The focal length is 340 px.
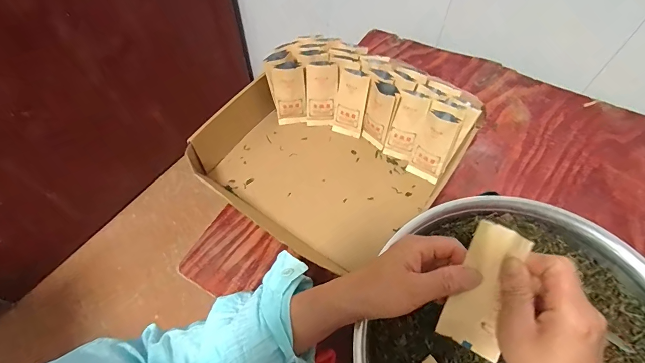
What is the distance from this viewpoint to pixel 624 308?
0.37 metres

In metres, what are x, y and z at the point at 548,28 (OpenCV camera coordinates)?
(0.434, -0.294, 0.663)

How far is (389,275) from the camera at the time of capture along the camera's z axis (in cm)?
30.0

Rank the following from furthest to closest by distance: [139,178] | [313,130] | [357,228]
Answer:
[139,178]
[313,130]
[357,228]

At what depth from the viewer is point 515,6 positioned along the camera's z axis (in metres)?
0.65

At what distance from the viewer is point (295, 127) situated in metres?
0.61

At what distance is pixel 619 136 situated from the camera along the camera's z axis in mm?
576

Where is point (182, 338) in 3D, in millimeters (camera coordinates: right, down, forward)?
(-138, 154, 339)

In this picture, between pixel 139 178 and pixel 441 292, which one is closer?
pixel 441 292

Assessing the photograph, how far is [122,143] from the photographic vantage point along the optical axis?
0.99 meters

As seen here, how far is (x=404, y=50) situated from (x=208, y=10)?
613 millimetres

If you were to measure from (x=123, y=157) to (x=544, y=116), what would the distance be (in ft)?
3.47

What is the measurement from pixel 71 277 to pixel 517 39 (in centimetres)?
126.8

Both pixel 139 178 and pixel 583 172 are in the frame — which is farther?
pixel 139 178

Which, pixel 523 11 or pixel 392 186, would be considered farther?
pixel 523 11

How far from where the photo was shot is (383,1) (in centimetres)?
130.0

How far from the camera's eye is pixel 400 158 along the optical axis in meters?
0.56

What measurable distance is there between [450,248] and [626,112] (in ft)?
1.78

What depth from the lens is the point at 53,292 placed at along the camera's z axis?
3.147 ft

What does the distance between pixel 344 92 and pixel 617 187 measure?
0.44 m

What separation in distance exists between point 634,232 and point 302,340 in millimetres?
494

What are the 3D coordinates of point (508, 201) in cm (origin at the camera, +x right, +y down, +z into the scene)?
(22.0, 2.4, 40.7)

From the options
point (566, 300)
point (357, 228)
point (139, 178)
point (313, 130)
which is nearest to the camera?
point (566, 300)
